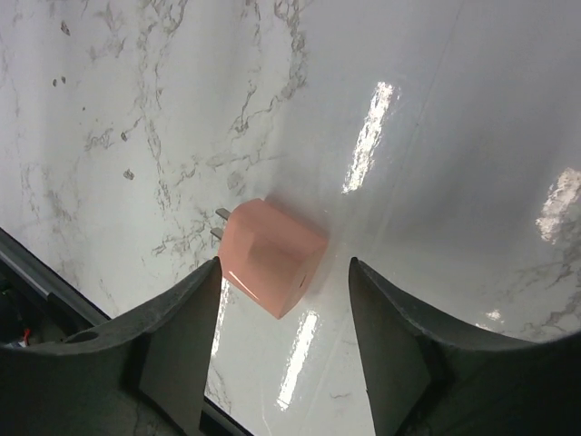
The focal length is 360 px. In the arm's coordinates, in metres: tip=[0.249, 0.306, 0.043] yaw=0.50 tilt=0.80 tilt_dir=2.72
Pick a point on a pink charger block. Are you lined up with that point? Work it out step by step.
Pink charger block: at (269, 254)
Where the gripper would land if lowered vertically: (289, 265)
Error right in the image ≈ -0.009 m
Error up in the image ≈ 0.004 m
Image right, in the arm's axes = (cos(yaw), sin(yaw)) = (cos(0.50), sin(0.50)) = (0.878, 0.479)
Image up, in the arm's axes = (-sin(yaw), cos(yaw)) = (-0.479, 0.878)
Move = error right · image right + error up · image up = -0.009 · (0.878, 0.479) + 0.004 · (-0.479, 0.878) = (-0.010, -0.001) m
New position = tip + move = (0.249, 0.306) + (-0.010, -0.001) = (0.239, 0.305) m
Length of the move = √((-0.010)² + (-0.001)²) = 0.010 m
Lined up (within 0.02 m)? 0.010 < 0.02, so yes
